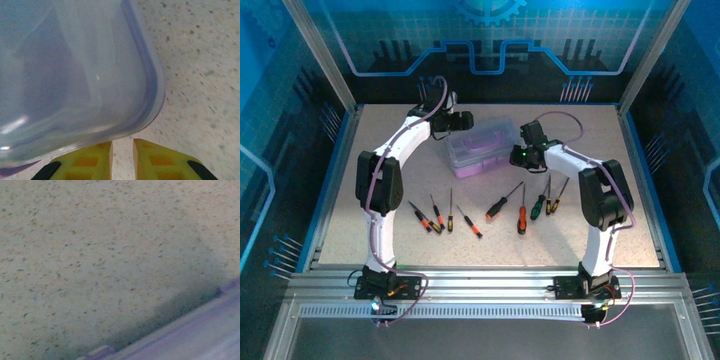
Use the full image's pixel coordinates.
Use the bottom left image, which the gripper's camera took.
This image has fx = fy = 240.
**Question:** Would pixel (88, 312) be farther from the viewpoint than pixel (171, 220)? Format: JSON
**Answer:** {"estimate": false}

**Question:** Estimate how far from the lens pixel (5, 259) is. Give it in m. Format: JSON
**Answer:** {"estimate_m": 0.218}

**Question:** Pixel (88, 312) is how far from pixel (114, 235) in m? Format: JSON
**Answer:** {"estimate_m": 0.084}

